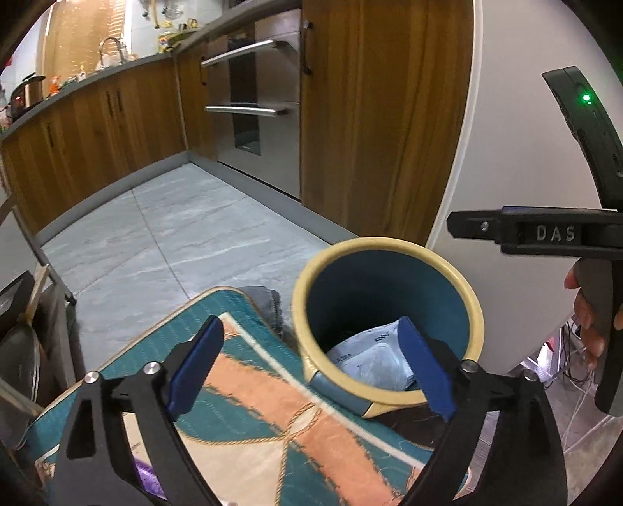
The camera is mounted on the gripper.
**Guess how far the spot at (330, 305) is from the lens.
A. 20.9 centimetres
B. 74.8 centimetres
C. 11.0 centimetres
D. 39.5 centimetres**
D.

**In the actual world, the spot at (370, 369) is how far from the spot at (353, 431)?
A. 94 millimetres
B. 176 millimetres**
B.

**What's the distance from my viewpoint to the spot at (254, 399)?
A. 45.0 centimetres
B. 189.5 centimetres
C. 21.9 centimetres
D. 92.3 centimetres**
C.

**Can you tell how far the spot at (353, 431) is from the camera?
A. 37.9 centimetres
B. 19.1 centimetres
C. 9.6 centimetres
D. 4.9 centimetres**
B.

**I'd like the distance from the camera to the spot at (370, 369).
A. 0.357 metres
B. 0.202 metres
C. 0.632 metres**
A.

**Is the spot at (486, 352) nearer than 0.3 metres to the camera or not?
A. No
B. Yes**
A.

